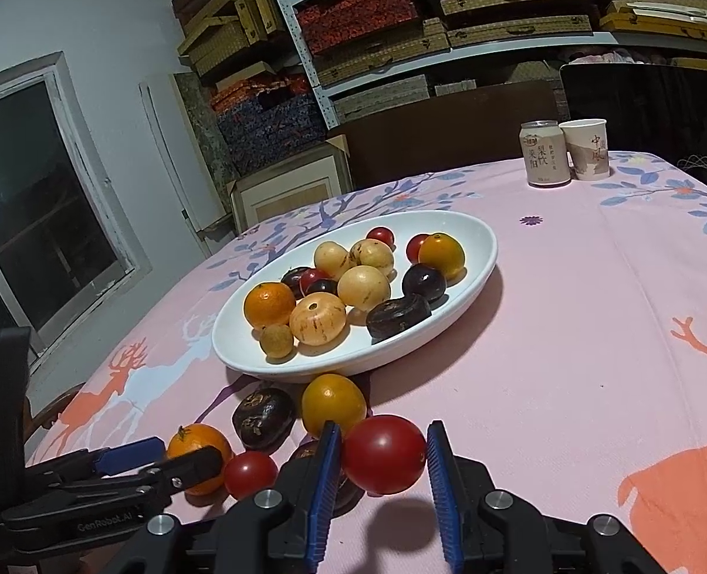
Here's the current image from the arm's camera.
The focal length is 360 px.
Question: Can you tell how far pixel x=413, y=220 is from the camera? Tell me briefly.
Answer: Around 15.2 inches.

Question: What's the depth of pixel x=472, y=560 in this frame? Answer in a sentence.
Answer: I'd say 2.1 inches.

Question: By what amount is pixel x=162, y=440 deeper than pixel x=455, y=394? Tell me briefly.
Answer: 2.2 inches more distance.

